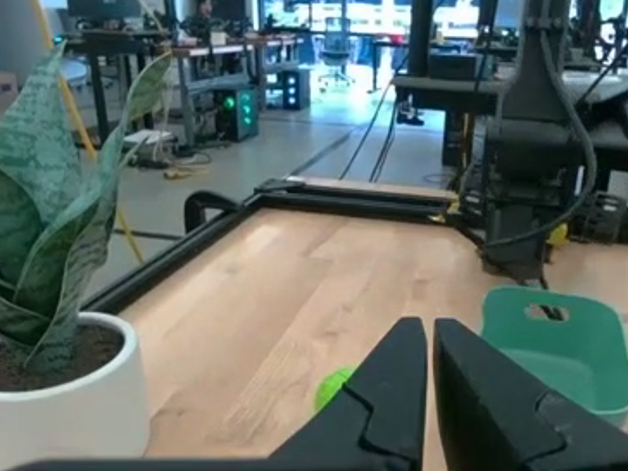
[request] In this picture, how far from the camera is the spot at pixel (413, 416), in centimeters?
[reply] Seen from the camera, the spot at pixel (413, 416) lies at a depth of 6.6 centimeters.
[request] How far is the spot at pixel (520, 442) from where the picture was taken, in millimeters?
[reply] The depth of the spot at pixel (520, 442) is 59 millimeters.
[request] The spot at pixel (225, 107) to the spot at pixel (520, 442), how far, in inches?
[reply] The Euclidean distance from the spot at pixel (225, 107) to the spot at pixel (520, 442) measures 185.9 inches.
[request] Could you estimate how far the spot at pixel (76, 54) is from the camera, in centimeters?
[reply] From the viewpoint of this photo, the spot at pixel (76, 54) is 379.9 centimeters away.
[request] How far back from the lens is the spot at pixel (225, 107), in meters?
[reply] The estimated depth of the spot at pixel (225, 107) from the camera is 4.608 meters.
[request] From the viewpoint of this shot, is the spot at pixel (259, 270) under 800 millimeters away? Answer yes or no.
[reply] Yes
